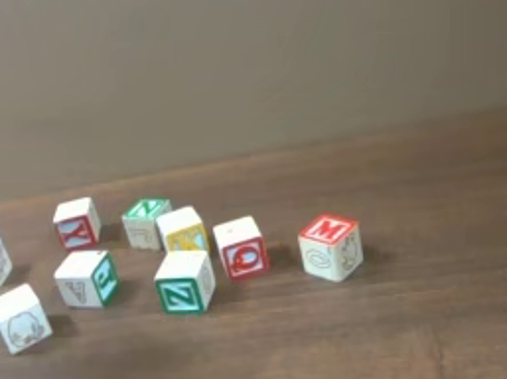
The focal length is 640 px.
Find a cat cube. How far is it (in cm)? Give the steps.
Location: (16, 310)
Edges: (7, 293), (33, 342)
Span in the image = √((33 − 7)² + (342 − 293)²) = 55 px
True span ≈ 3.8 cm
Distance from the camera = focal length × true span ÷ span in the image = 640 × 3.8 ÷ 55 = 44.2 cm
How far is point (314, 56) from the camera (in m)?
0.601
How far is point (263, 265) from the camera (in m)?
0.454
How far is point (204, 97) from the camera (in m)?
0.621
